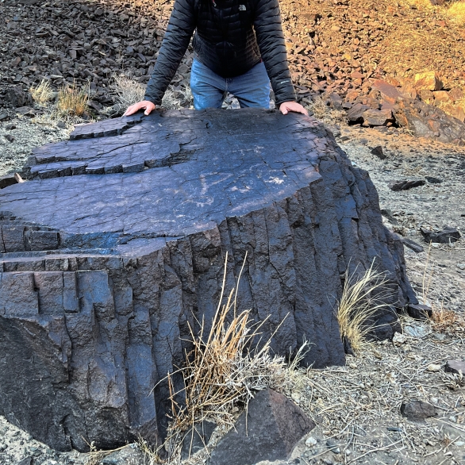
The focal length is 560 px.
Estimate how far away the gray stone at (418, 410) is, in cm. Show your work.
Opposite edges: (399, 410), (436, 410)
Actual size ≈ 16.3 cm
Size in pixels = 436 - 399 = 37 px
Depth = focal length × actual size / size in pixels = 560 × 16.3 / 37 = 246.7 cm
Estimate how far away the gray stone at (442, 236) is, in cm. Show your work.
Opposite edges: (422, 235), (460, 235)
Actual size ≈ 34.4 cm
Size in pixels = 460 - 422 = 38 px
Depth = focal length × actual size / size in pixels = 560 × 34.4 / 38 = 506.9 cm
